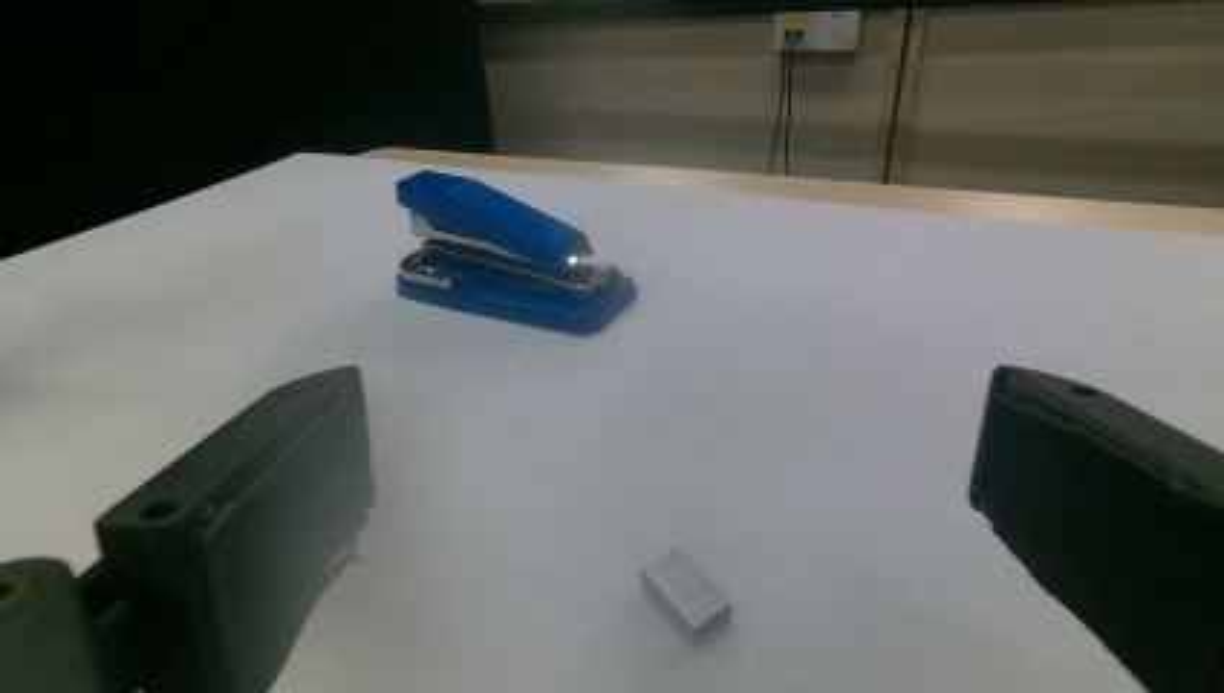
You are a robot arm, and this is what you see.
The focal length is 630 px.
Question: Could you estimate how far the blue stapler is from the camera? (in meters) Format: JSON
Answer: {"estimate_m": 0.320}

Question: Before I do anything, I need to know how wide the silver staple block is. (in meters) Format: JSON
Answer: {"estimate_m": 0.014}

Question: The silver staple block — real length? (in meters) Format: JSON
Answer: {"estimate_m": 0.025}

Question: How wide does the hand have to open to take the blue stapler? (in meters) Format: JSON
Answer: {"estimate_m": 0.058}

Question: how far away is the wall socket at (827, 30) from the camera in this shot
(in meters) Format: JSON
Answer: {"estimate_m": 1.294}

